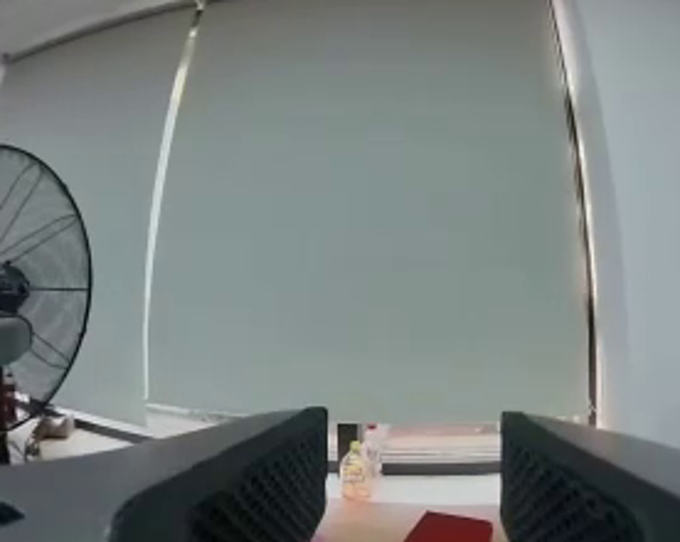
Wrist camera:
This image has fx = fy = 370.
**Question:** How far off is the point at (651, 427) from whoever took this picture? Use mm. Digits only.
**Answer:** 892

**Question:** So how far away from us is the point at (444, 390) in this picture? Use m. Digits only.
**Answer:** 1.246

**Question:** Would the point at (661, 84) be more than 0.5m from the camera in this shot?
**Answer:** yes

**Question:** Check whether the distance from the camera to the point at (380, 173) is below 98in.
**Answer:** yes

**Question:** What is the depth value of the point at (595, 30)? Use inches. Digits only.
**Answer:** 40.0

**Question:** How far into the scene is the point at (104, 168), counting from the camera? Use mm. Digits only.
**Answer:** 1621

